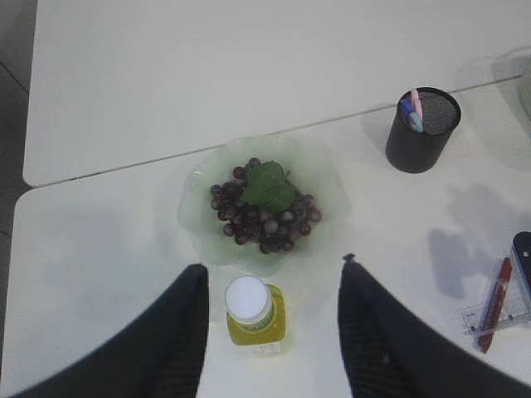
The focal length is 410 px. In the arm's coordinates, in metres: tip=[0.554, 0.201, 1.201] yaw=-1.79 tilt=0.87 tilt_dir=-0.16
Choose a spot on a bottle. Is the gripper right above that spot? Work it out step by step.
Bottle: pixel (257, 319)
Going straight down, the gripper lands at: (294, 382)
Gap right in the image: about -0.028 m
Gap up in the image: about 0.038 m
Image right, in the arm's axes = (cos(yaw), sin(yaw)) = (cos(-1.79), sin(-1.79)) = (-0.217, -0.976)
Image up, in the arm's axes = (-sin(yaw), cos(yaw)) = (0.976, -0.217)
Move = gap right * image right + gap up * image up = -0.028 * (-0.217, -0.976) + 0.038 * (0.976, -0.217) = (0.043, 0.019) m
Goal = tip + move = (0.554, 0.201) + (0.043, 0.019) = (0.597, 0.220) m
Length of the move = sqrt(0.043^2 + 0.019^2) = 0.047 m
Lined up (within 0.02 m)? 0.047 >= 0.02, so no
